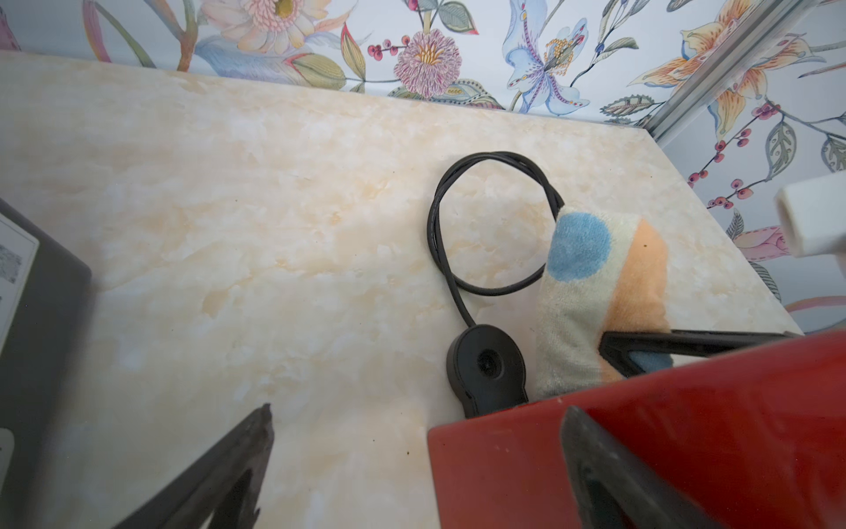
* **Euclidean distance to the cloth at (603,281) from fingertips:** 6.0in
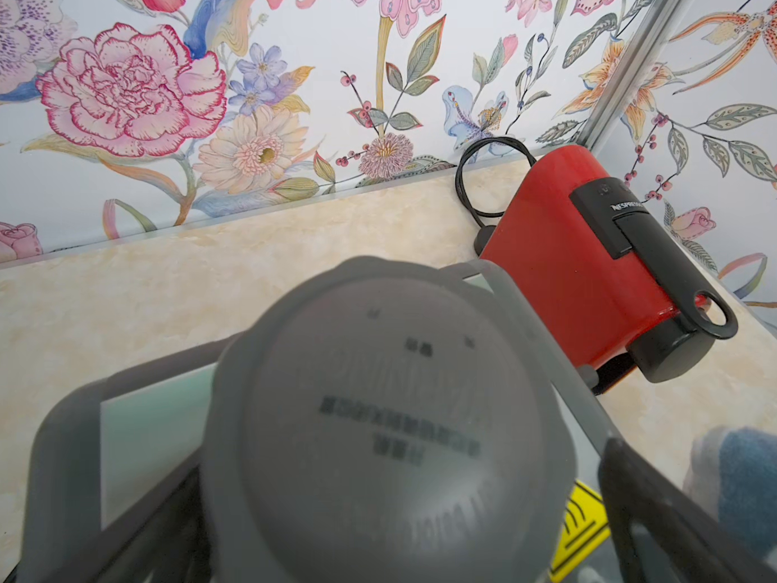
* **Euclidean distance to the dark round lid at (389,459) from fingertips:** 1.6in
